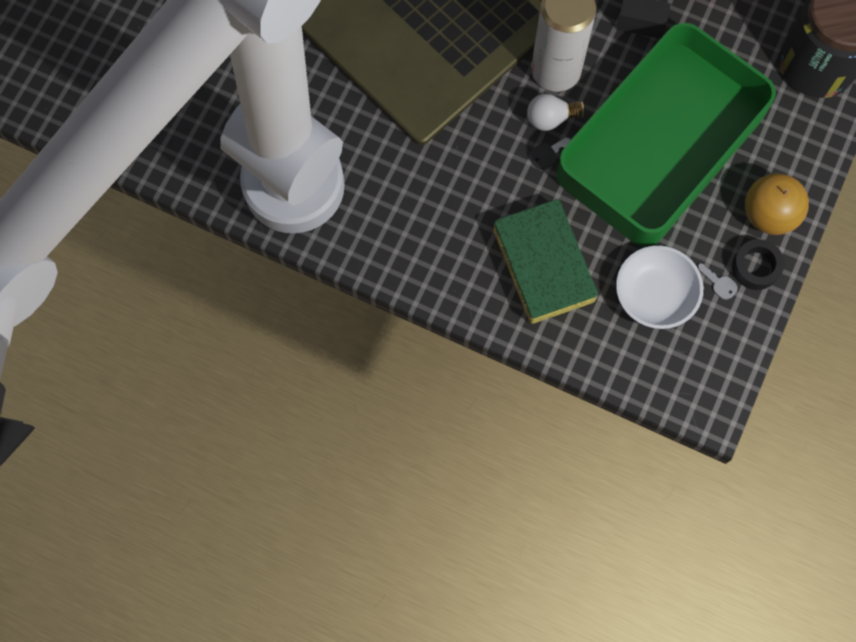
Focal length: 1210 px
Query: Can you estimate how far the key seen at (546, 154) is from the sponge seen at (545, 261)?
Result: I'd say 13 centimetres.
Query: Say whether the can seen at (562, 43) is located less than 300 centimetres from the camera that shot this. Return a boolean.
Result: True
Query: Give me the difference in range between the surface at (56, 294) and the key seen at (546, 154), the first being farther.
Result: Close to 85 centimetres.
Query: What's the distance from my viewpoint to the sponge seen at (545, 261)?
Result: It's about 121 centimetres away.
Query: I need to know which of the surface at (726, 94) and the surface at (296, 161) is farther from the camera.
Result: The surface at (726, 94) sits farther back.
